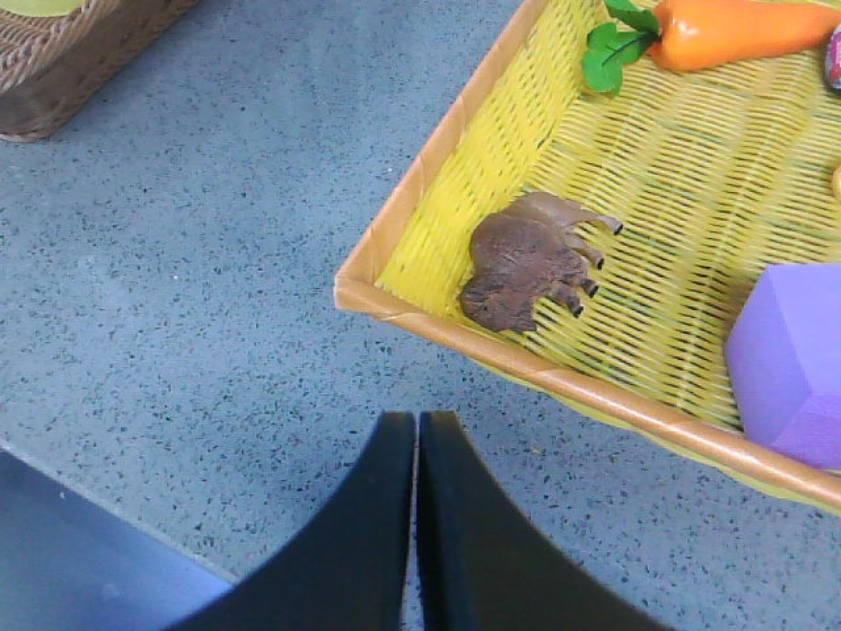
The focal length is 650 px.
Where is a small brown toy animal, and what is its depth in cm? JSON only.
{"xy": [527, 253], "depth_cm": 28.6}
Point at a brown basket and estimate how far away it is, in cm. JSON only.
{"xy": [57, 59], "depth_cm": 36.6}
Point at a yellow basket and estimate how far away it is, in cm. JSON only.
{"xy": [714, 163], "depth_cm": 36.4}
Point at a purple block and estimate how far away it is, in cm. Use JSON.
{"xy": [783, 345], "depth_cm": 24.1}
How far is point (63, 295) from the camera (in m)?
0.328
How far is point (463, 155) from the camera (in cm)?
29.0
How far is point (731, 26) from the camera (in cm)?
38.1
